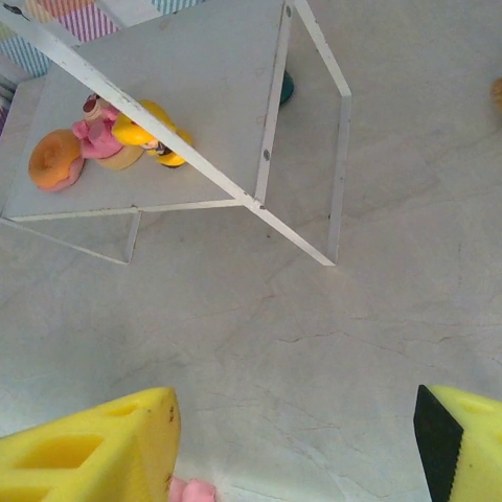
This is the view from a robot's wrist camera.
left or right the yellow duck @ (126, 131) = left
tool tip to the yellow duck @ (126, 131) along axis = 21 centimetres
